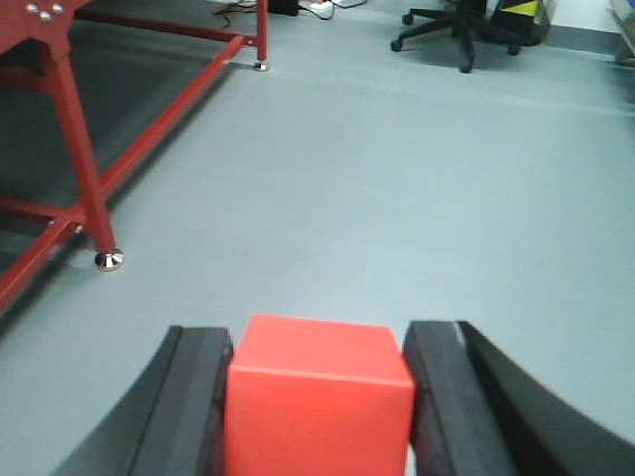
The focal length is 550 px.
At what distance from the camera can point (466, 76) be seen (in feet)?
8.600

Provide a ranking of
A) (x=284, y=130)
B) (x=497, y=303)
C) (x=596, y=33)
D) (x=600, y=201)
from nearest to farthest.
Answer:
(x=497, y=303) → (x=600, y=201) → (x=284, y=130) → (x=596, y=33)

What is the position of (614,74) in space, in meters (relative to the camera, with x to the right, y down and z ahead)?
(1.474, -0.813, 2.720)

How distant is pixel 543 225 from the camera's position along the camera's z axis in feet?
5.859

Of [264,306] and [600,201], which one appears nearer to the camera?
[264,306]

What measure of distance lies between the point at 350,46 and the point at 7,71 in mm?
2009

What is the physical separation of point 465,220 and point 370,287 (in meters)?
0.461

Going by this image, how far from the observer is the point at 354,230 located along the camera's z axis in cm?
172.1

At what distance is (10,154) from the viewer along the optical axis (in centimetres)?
190.7

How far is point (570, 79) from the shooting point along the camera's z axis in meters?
2.650

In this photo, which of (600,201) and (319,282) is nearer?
(319,282)

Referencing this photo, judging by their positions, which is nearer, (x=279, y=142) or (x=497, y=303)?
(x=497, y=303)

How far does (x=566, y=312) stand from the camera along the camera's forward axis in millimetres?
1515

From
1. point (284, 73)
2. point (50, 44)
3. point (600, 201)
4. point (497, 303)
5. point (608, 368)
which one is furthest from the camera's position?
point (284, 73)

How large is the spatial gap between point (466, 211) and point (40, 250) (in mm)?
1274

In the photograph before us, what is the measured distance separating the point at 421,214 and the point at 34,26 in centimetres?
121.3

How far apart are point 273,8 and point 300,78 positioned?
875 millimetres

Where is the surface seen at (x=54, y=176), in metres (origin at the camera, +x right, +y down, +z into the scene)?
(-0.874, -0.204, 1.820)

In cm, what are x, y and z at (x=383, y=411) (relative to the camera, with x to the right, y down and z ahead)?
(1.1, 3.0, 9.6)

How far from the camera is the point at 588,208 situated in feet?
6.139

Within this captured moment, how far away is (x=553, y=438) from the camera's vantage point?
7.4cm

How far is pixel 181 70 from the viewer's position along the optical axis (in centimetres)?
248.1

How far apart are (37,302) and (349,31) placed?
222.1 centimetres
